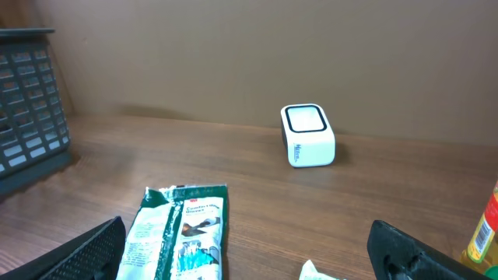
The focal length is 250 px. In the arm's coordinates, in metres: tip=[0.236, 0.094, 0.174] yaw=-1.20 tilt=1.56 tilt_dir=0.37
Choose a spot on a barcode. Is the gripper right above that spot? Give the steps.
Barcode: at (485, 232)
Where the gripper would land: below the picture
Offset right in the picture ≈ 0.218 m
Offset up in the picture ≈ 0.108 m
Picture right, in the arm's axes = (cos(yaw), sin(yaw)) = (cos(-1.20), sin(-1.20)) = (0.362, -0.932)
Picture up, in the arm's axes = (-sin(yaw), cos(yaw)) = (0.932, 0.362)
Move = offset right × picture right + offset up × picture up = 0.218 × (0.362, -0.932) + 0.108 × (0.932, 0.362) = (0.180, -0.164) m
Goal = tip + move = (0.236, 0.094) + (0.180, -0.164) = (0.416, -0.070) m
Length of the move = √(0.180² + (-0.164)²) = 0.244 m
Lined up (within 0.02 m)? 0.244 ≥ 0.02, so no
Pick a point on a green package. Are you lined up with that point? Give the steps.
Green package: at (175, 239)
Where the gripper would land: below the picture
Offset right in the picture ≈ -0.103 m
Offset up in the picture ≈ 0.161 m
Picture right, in the arm's axes = (cos(yaw), sin(yaw)) = (cos(-1.20), sin(-1.20)) = (0.362, -0.932)
Picture up, in the arm's axes = (-sin(yaw), cos(yaw)) = (0.932, 0.362)
Move = offset right × picture right + offset up × picture up = -0.103 × (0.362, -0.932) + 0.161 × (0.932, 0.362) = (0.113, 0.154) m
Goal = tip + move = (0.236, 0.094) + (0.113, 0.154) = (0.349, 0.248) m
Length of the move = √(0.113² + 0.154²) = 0.191 m
Lined up (within 0.02 m)? 0.191 ≥ 0.02, so no
